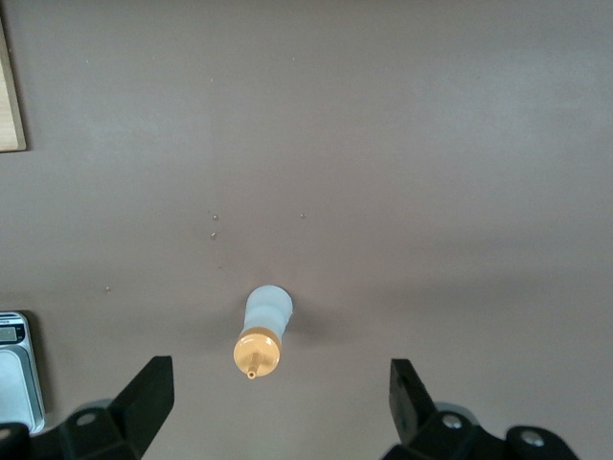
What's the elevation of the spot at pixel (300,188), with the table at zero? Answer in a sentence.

Its height is 0.000 metres.

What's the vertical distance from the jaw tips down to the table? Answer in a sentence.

The tips are 0.401 metres up.

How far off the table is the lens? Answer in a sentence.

The camera is at 0.552 metres.

